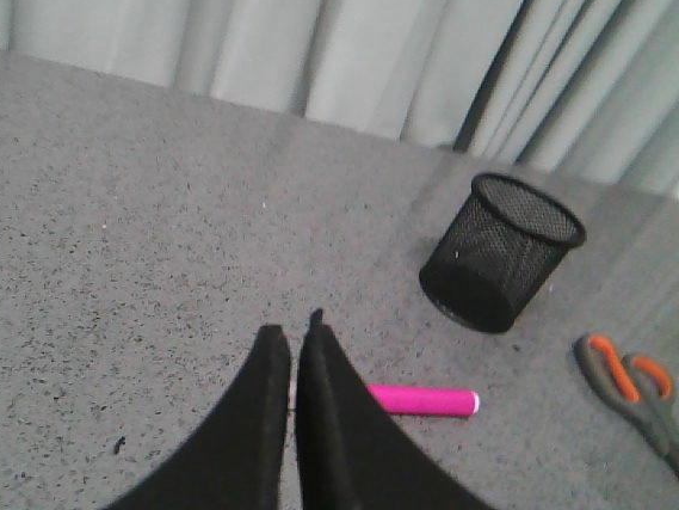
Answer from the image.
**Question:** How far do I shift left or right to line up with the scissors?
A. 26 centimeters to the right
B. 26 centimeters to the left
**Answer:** A.

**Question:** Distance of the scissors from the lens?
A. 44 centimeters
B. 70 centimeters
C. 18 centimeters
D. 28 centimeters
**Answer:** A.

